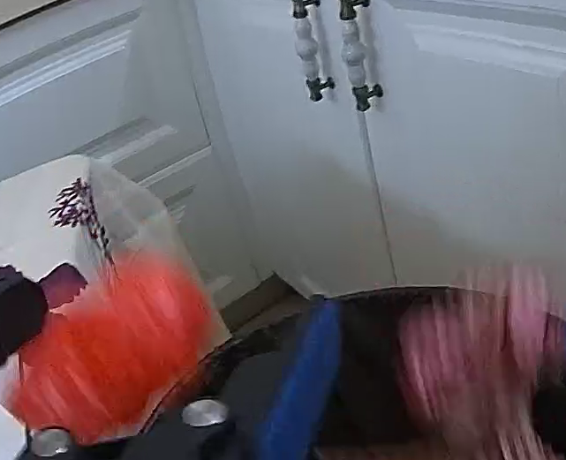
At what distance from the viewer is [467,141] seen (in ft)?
1.47

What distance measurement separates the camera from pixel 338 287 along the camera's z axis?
0.86 m

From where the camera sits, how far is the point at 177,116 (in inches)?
34.68

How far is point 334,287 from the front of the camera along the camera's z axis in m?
0.87

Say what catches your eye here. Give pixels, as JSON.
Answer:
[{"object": "red-and-white checked ribbon", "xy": [496, 414]}]

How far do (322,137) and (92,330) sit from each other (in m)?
0.52

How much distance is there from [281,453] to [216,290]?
0.98 m

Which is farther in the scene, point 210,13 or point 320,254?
point 320,254

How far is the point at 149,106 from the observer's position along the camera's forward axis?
0.85m

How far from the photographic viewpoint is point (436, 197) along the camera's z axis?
1.721 ft

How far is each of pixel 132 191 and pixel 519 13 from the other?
0.40 m

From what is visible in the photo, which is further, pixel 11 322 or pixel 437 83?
pixel 437 83

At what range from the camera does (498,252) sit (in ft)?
1.59

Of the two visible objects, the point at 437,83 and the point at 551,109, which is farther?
the point at 437,83

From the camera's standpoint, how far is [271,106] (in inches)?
28.86

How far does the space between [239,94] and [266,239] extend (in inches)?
12.40

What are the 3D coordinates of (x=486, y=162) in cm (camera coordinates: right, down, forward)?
(17.3, -5.8, 43.9)

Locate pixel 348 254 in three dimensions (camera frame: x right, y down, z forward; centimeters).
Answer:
(9.1, 3.4, 76.1)
